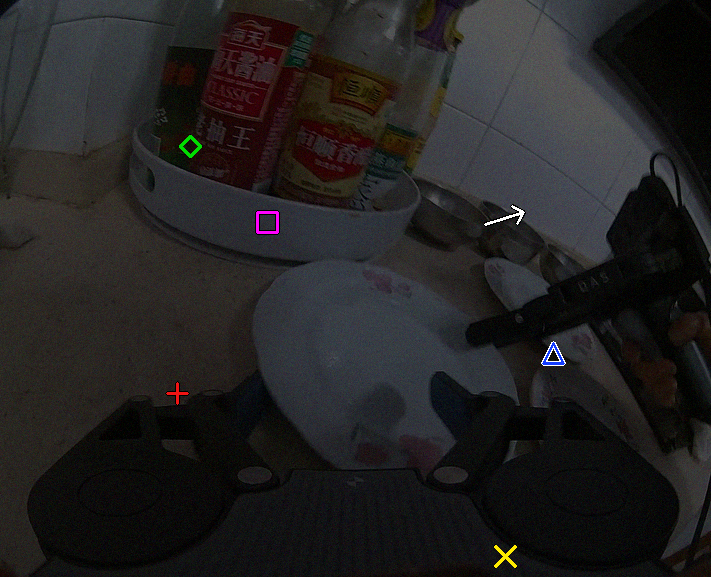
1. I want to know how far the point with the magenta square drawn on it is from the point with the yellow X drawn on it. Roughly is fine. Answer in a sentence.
It comes to 21 centimetres.
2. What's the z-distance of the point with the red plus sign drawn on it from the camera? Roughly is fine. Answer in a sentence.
I'd estimate 14 centimetres.
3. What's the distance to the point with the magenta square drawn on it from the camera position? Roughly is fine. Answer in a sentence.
The camera is 21 centimetres from the point with the magenta square drawn on it.
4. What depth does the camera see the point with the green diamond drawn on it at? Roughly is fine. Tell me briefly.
Depth: 21 centimetres.
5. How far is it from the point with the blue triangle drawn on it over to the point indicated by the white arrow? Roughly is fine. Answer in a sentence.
My estimate is 36 centimetres.
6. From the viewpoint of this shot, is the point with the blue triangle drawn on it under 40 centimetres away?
Yes
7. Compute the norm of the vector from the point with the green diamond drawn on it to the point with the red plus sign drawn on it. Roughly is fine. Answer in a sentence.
That's roughly 18 centimetres.
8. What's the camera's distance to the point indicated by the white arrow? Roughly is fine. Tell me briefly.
Roughly 56 centimetres from the viewpoint.
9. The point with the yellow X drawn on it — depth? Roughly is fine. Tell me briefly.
4 centimetres, roughly.
